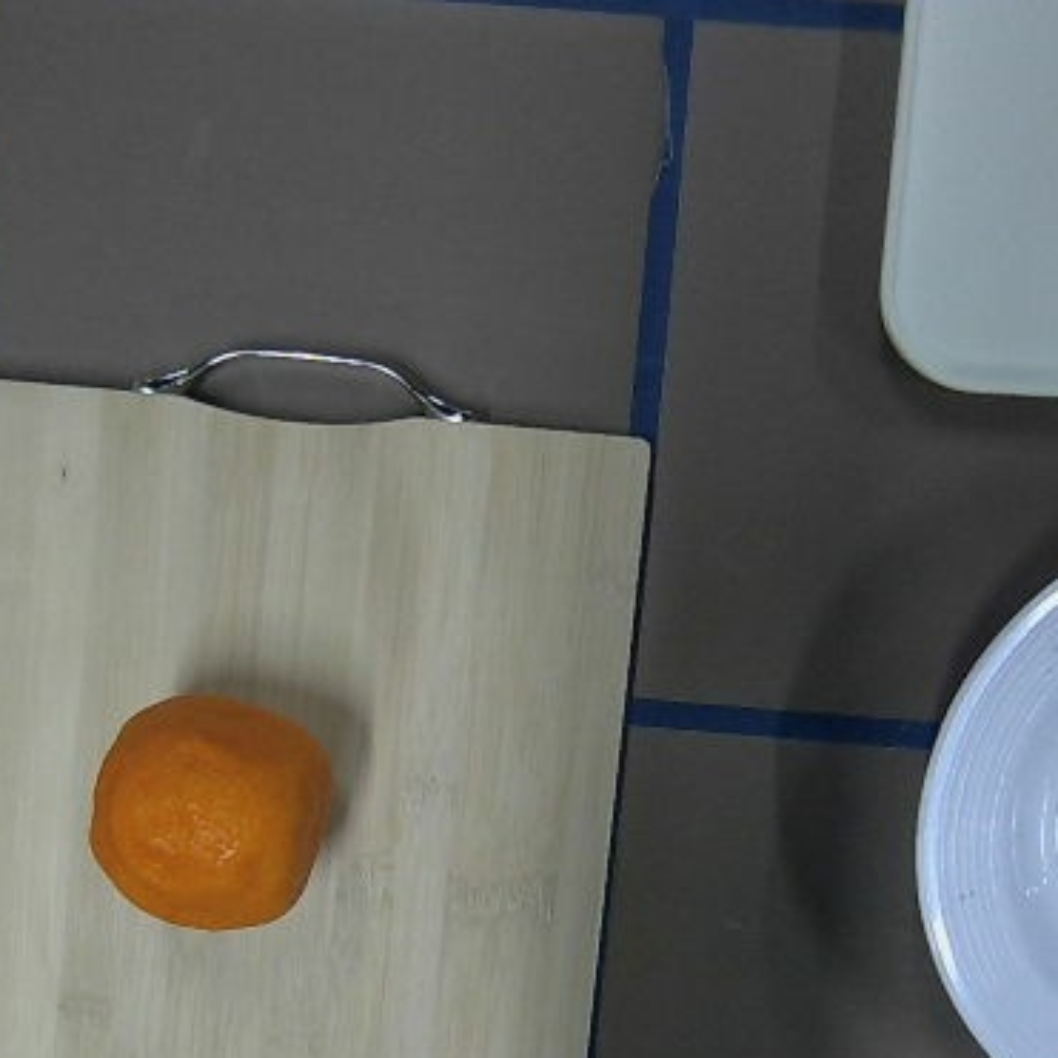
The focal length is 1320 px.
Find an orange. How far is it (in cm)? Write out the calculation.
Location: (218, 788)
Edge pixels: (172, 922), (246, 703)
Apparent span = sqrt((246 - 172)^2 + (922 - 703)^2) = 231 px
Real span: about 7.2 cm
Distance = focal length * real span / apparent span = 1320 * 7.2 / 231 = 41.1 cm
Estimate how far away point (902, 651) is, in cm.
45.9
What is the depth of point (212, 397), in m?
0.454
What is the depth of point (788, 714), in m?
0.462
